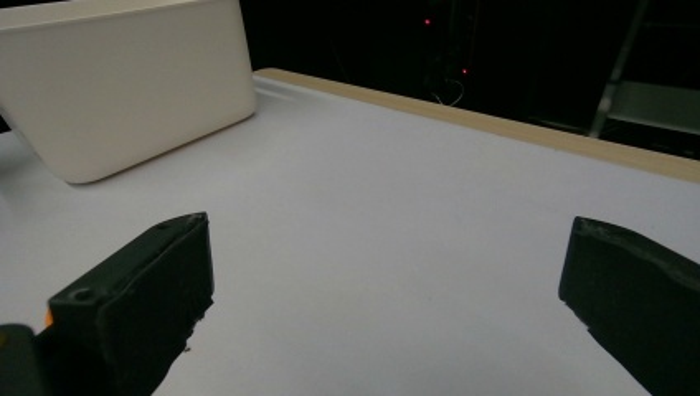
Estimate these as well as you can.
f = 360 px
distance from camera to the point at (260,122)? A rough figure will do.
Answer:
That's 47 centimeters.
From this vantage point, how far off is the point at (461,286)? A rough figure will do.
Answer:
Somewhere near 23 centimeters.
What's the distance from my viewpoint to the point at (243,154)? A rough figure will do.
Answer:
About 40 centimeters from the camera.
For the point at (111,25) and the point at (119,160), which is farther from the camera?
Answer:
The point at (119,160), it's more distant.
Depth reading at the point at (253,177)? A rough figure will do.
Answer:
36 centimeters from the camera.
I want to know how far the point at (28,121) is from the point at (111,25). A rough figure will do.
Answer:
About 11 centimeters, straight-line.
